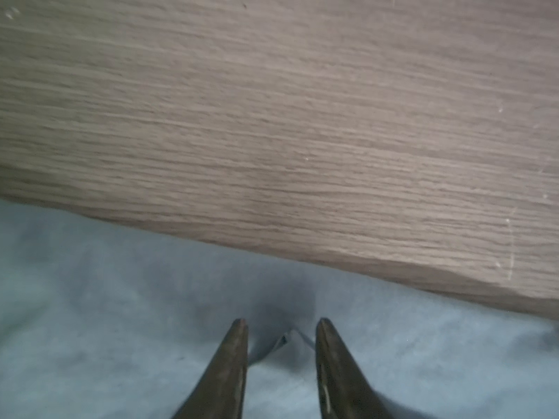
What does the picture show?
A blue-grey piece of fabric lies on a brown wood-grain surface, with two dark gripper fingers at the bottom edge.

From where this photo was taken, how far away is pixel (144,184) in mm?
About 107 millimetres.

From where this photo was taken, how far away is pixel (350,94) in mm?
About 114 millimetres.

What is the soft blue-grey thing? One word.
Fabric

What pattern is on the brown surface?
Wood grain

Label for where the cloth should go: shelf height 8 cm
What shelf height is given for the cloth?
8 cm

